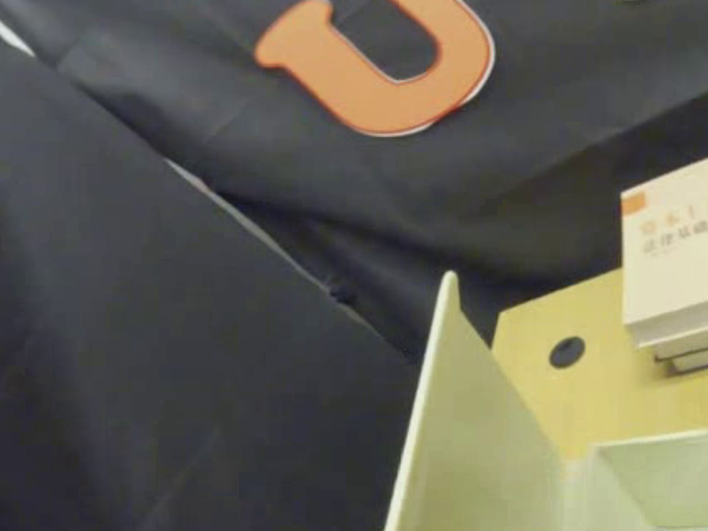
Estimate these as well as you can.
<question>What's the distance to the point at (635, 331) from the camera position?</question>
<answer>Close to 47.8 cm.</answer>
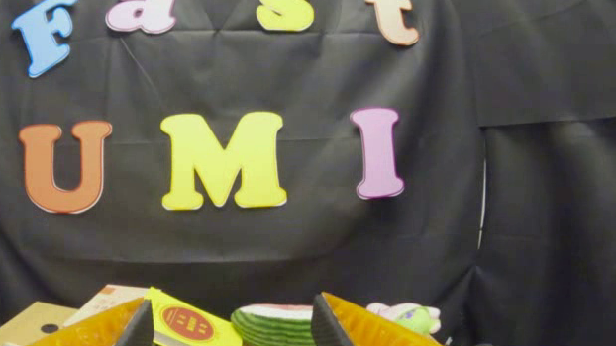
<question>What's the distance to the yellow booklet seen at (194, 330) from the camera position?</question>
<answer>Close to 58.2 cm.</answer>
